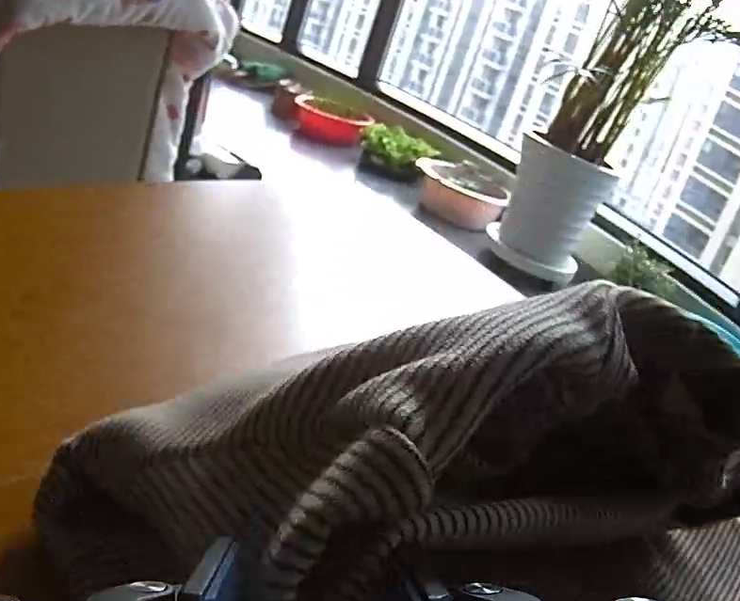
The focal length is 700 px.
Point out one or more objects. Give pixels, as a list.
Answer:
- striped garment (406, 426)

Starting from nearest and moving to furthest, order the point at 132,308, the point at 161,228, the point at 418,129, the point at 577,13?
the point at 132,308
the point at 161,228
the point at 577,13
the point at 418,129

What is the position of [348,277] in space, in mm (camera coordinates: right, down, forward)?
(-14, -16, 487)

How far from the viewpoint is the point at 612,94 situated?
196.7 centimetres

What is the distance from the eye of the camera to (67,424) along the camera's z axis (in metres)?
0.273

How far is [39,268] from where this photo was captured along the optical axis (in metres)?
0.372

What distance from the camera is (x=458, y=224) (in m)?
2.420

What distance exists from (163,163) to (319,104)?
7.011ft

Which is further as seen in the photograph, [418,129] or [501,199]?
[418,129]

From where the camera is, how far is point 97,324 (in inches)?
13.51

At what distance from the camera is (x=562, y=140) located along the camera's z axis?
2071mm

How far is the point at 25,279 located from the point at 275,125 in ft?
8.775

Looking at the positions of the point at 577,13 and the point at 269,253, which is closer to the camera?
the point at 269,253

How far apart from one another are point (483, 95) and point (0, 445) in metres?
2.803

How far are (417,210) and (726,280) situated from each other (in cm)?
108.3

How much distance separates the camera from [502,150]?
8.866 ft

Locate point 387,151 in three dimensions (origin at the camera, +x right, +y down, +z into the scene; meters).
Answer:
(0.071, -0.574, 2.681)

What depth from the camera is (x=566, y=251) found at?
2.171 meters
